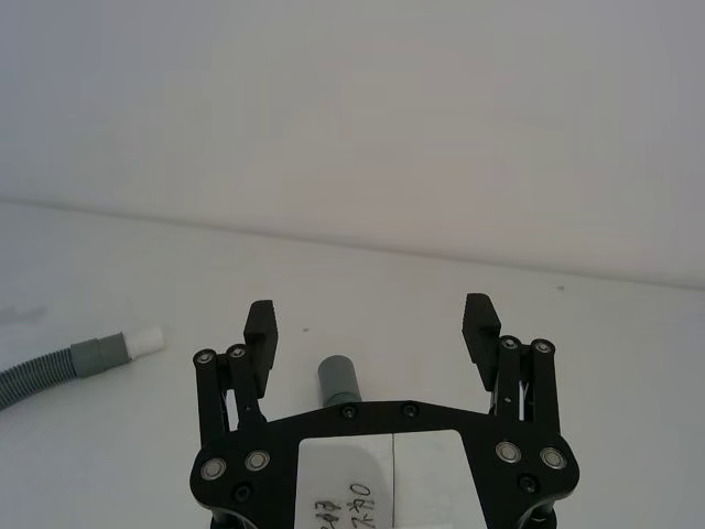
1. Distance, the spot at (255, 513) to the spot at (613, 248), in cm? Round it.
Just about 46 cm.
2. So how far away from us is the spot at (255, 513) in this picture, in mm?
I'd say 96 mm.
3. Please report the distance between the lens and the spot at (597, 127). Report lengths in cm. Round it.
Approximately 38 cm.
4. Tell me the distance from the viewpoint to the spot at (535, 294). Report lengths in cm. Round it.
The depth is 43 cm.
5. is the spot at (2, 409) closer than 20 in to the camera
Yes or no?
yes
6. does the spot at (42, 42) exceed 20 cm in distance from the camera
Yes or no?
yes
